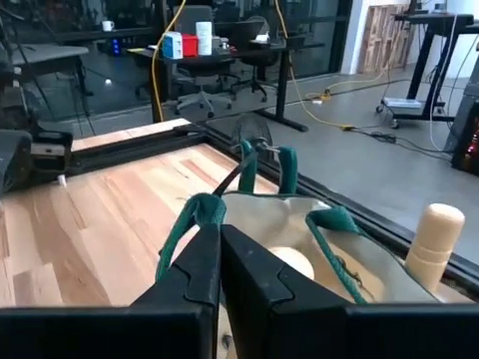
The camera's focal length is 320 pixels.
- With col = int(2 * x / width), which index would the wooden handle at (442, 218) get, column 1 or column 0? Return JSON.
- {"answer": "column 1"}
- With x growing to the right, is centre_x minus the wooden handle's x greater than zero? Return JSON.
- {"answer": "no"}
